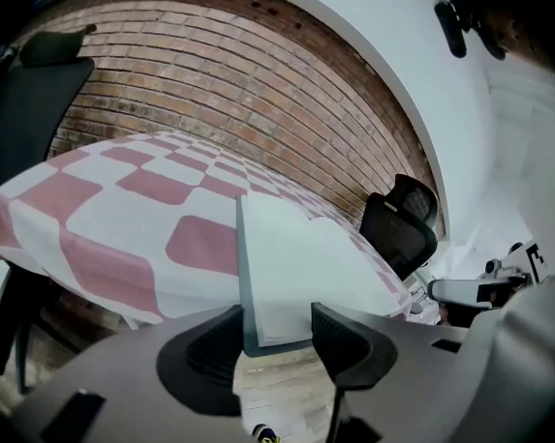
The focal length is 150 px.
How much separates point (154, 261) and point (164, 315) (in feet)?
0.12

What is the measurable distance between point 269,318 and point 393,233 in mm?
753

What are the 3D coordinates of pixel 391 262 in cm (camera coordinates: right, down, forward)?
(54.5, 18.7, 57.9)

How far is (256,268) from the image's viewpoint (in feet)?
0.39

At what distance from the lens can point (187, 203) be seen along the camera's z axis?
0.489ft

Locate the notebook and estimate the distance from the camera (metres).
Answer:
(287, 266), 0.124 metres

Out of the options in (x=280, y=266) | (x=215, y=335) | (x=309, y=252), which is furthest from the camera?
(x=309, y=252)

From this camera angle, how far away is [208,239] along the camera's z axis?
0.12m

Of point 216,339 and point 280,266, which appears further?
point 280,266

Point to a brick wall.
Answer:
(210, 73)

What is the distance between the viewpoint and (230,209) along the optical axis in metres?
0.19

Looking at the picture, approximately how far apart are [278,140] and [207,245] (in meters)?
0.60

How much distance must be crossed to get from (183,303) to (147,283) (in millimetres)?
26

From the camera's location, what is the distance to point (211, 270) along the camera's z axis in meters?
0.10

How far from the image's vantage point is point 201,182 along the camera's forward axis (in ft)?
0.69

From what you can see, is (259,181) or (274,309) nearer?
(274,309)

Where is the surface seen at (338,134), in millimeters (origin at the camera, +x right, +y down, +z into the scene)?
(285, -412, 617)

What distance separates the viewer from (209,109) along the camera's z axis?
46.5cm

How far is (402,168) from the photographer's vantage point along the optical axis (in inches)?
30.91
